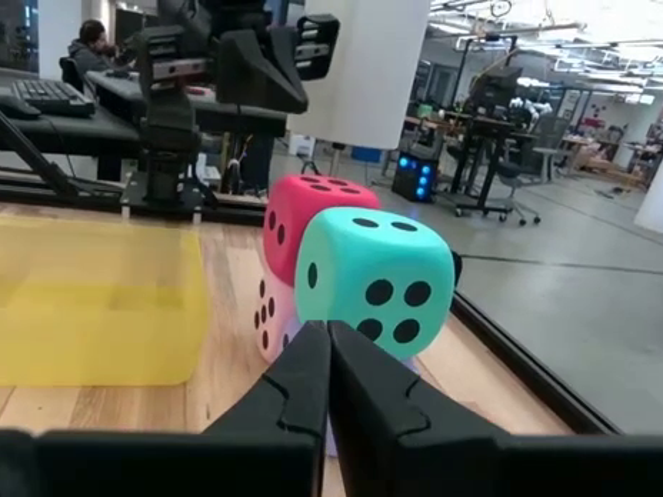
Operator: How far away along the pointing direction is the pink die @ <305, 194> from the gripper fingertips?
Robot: about 0.247m
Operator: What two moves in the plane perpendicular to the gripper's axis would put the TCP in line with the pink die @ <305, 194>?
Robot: right: 0.005m and down: 0.023m
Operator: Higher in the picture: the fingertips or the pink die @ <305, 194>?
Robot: the pink die @ <305, 194>
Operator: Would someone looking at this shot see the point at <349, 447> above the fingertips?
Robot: no
